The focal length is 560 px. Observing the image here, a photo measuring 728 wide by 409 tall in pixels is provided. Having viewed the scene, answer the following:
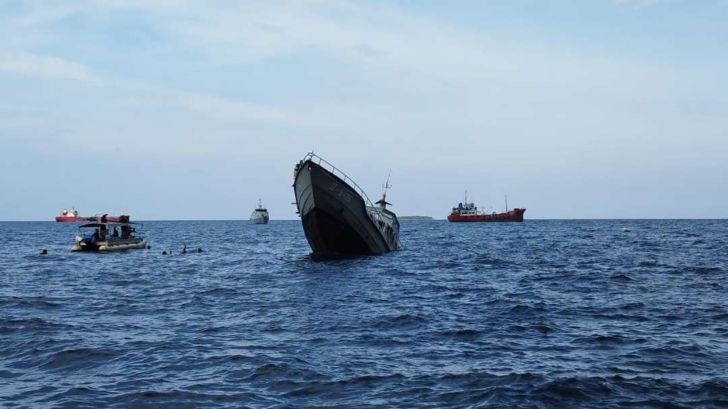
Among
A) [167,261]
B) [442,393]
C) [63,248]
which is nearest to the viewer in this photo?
[442,393]

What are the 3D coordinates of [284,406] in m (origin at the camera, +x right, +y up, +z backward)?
(-1.31, -3.32, -9.13)

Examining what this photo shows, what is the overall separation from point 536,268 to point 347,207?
11602mm

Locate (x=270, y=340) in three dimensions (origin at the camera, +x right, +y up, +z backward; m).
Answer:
(-2.31, -3.37, -13.79)

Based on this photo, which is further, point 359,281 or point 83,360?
point 359,281

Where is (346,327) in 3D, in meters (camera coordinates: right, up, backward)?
(-0.49, -3.41, -15.36)

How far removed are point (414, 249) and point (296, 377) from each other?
42.3 m

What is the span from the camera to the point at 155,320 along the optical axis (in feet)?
54.5

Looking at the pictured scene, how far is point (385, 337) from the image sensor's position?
14.2 meters

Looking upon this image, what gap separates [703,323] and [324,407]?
1176 cm

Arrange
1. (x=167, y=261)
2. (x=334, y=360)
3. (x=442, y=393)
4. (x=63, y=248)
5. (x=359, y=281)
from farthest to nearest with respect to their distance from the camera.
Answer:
(x=63, y=248)
(x=167, y=261)
(x=359, y=281)
(x=334, y=360)
(x=442, y=393)

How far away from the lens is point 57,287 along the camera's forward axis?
80.9 ft

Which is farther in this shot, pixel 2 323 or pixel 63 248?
pixel 63 248

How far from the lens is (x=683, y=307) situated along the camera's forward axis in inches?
707

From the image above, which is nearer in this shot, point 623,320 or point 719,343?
point 719,343

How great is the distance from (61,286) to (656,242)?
56.6m

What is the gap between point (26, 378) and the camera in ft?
35.5

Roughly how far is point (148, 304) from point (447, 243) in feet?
158

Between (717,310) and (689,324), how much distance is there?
8.80 ft

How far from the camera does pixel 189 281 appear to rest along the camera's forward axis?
27094 millimetres

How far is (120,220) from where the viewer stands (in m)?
49.1

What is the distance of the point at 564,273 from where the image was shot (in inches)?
1125

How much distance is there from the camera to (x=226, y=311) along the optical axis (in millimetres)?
18078
